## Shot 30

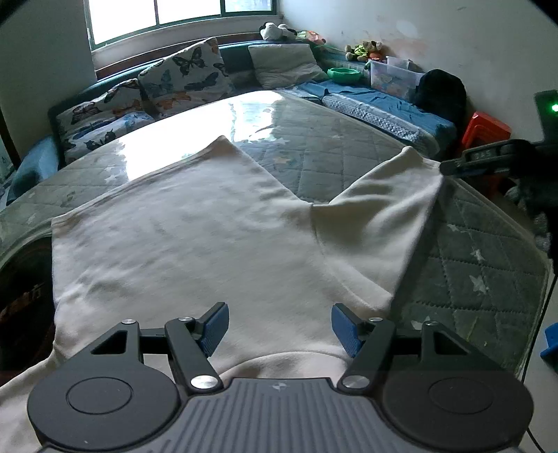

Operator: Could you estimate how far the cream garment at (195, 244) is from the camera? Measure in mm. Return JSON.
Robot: {"answer_mm": 230}
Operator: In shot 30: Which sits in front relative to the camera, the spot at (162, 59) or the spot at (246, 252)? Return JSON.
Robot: {"answer": "spot at (246, 252)"}
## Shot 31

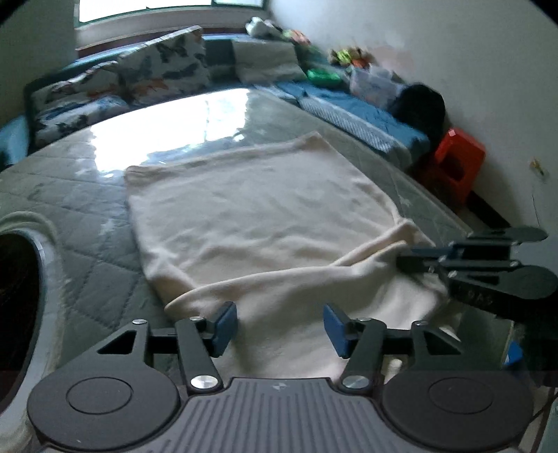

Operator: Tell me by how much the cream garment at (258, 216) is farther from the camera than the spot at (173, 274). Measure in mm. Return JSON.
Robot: {"answer_mm": 60}
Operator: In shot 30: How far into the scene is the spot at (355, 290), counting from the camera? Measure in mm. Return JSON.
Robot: {"answer_mm": 187}
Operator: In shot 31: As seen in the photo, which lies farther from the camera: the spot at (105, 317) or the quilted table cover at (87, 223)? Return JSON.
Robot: {"answer": "quilted table cover at (87, 223)"}
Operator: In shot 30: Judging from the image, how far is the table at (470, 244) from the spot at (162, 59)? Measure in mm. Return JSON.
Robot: {"answer_mm": 1914}
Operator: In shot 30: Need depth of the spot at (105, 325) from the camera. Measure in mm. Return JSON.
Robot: {"answer_mm": 168}
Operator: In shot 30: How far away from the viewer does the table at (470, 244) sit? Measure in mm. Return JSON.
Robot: {"answer_mm": 230}
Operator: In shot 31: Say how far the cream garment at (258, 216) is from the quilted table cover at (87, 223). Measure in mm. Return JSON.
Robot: {"answer_mm": 187}
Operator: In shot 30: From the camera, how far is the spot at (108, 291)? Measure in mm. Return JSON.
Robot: {"answer_mm": 193}
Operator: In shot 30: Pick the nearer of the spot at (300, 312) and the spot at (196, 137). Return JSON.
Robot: {"answer": "spot at (300, 312)"}
